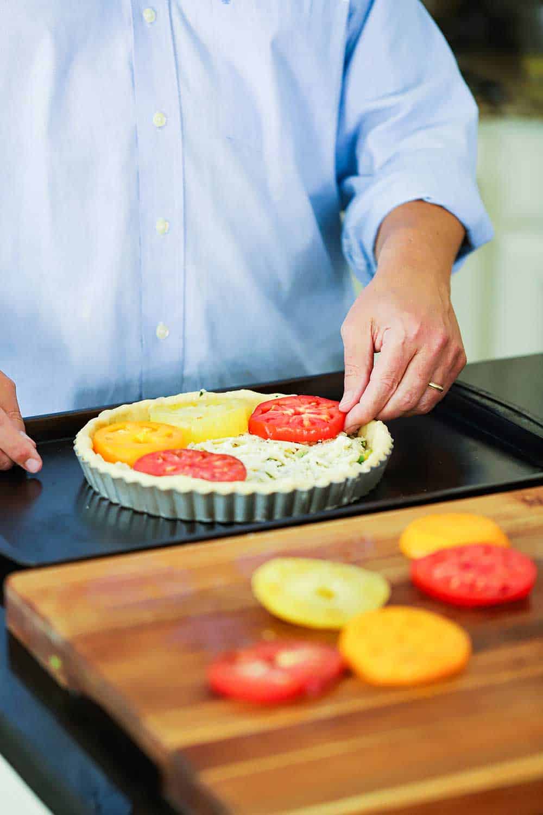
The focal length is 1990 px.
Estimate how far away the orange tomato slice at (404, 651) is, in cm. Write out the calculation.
Opposite edges: (338, 646), (471, 646)
Real span ≈ 8.0 cm
Span in pixels = 471 − 338 = 133 px
Distance from the camera = focal length × real span ÷ span in pixels = 1990 × 8.0 ÷ 133 = 119.7 cm
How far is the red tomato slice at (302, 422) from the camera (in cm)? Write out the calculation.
Opposite edges: (248, 420), (344, 420)
Real span ≈ 7.5 cm
Span in pixels = 344 − 248 = 96 px
Distance from the camera = focal length × real span ÷ span in pixels = 1990 × 7.5 ÷ 96 = 155.5 cm
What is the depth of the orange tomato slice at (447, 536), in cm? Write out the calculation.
Opposite edges: (398, 543), (501, 528)
Real span ≈ 6.8 cm
Span in pixels = √((501 − 398)² + (543 − 528)²) = 104 px
Distance from the camera = focal length × real span ÷ span in pixels = 1990 × 6.8 ÷ 104 = 130.1 cm
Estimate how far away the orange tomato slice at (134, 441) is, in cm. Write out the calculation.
Opposite edges: (92, 444), (187, 444)
Real span ≈ 7.3 cm
Span in pixels = 187 − 92 = 95 px
Distance from the camera = focal length × real span ÷ span in pixels = 1990 × 7.3 ÷ 95 = 152.9 cm
